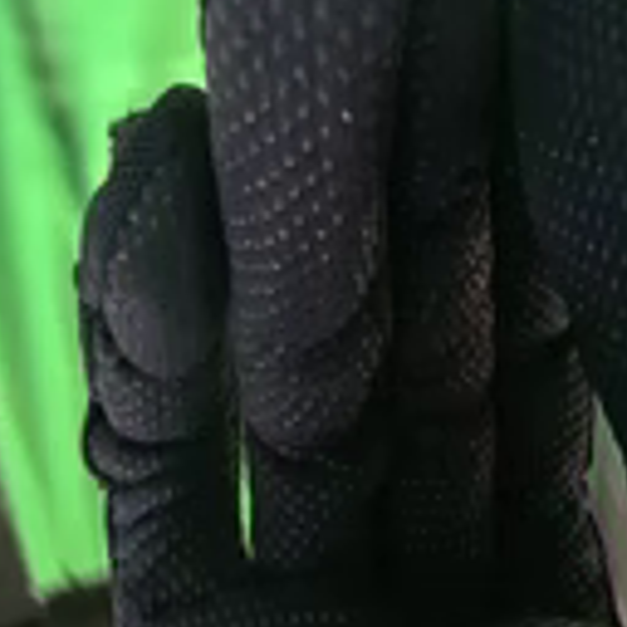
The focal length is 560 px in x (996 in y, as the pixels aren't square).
Q: Where along the depth axis is the spot at (46, 423), counting from the camera?
A: 1.32 m
Q: what is distance of the spot at (139, 2) to the camera
A: 1.14 m
Q: camera to the spot at (51, 364) distance pls
A: 1.29 m
